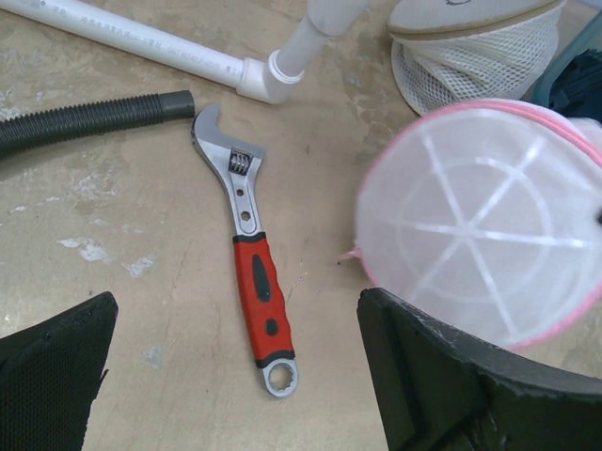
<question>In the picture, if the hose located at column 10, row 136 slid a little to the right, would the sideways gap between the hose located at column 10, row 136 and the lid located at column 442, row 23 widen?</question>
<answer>no</answer>
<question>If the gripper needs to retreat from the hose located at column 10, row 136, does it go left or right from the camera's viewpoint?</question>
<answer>right</answer>
